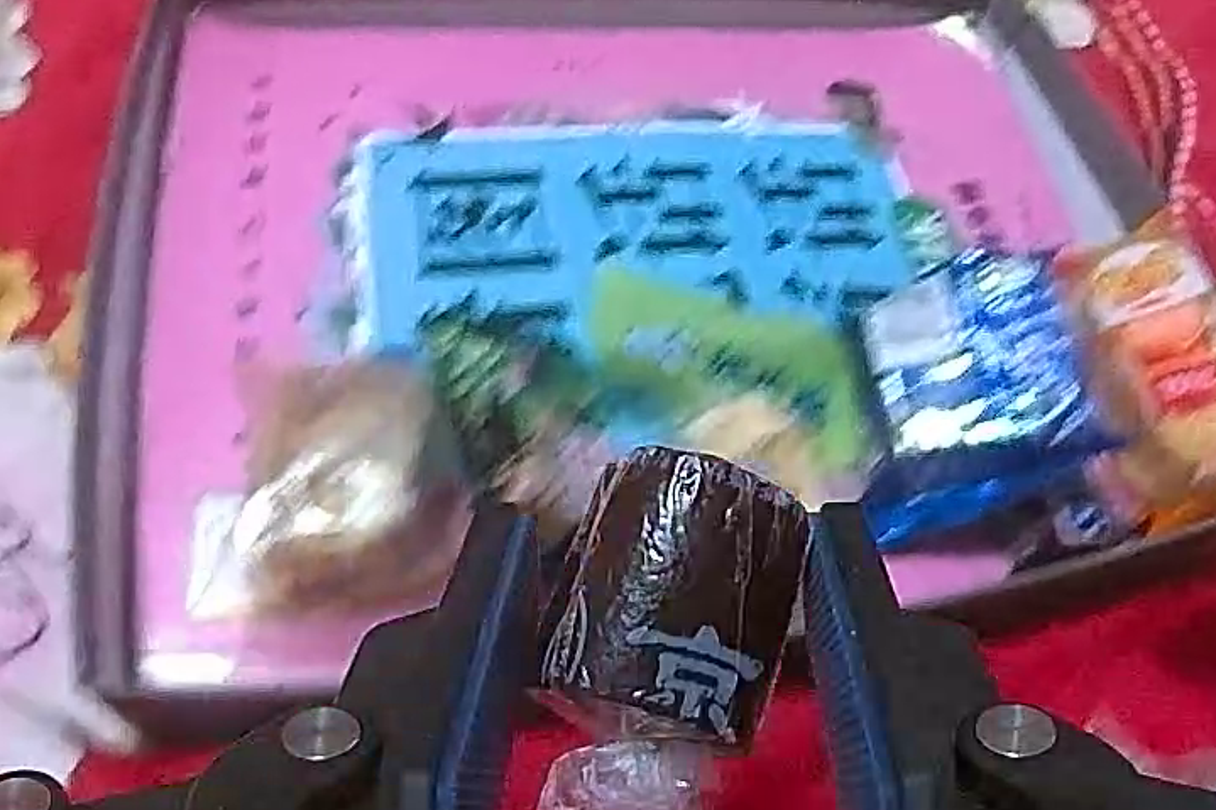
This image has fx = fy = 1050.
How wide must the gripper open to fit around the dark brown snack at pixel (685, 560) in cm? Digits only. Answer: 2.4
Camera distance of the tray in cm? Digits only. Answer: 30.1
